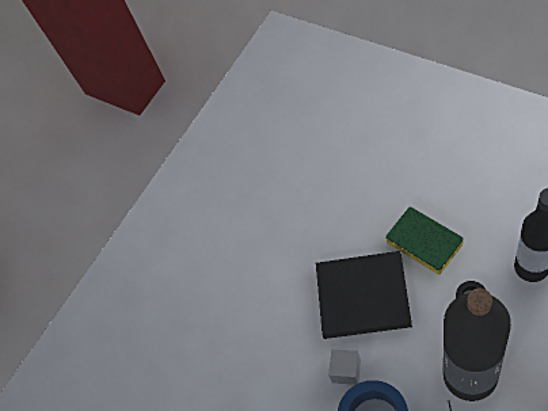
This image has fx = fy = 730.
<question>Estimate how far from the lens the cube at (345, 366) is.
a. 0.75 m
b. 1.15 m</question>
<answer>b</answer>
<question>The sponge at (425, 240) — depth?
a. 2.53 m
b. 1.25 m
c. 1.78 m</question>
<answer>b</answer>
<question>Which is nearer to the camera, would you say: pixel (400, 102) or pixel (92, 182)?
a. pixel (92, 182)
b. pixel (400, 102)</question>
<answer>b</answer>
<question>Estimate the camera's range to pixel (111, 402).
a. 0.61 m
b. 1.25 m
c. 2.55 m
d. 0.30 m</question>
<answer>b</answer>
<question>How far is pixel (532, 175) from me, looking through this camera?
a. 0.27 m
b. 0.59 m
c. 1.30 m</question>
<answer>c</answer>
